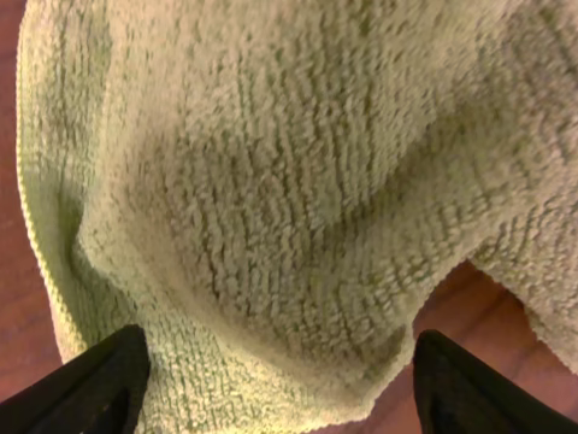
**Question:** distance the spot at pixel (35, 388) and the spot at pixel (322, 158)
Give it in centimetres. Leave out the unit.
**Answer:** 6.4

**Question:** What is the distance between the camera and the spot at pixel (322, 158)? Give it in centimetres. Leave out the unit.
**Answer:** 7.6

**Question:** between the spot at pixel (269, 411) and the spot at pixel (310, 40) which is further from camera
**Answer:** spot at pixel (269, 411)

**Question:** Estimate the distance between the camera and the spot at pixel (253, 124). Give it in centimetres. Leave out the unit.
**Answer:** 7.5

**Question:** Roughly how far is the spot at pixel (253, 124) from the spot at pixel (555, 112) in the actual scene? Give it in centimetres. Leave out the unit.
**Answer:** 5.7

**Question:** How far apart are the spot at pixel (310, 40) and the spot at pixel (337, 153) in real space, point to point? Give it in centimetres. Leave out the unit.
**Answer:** 2.1

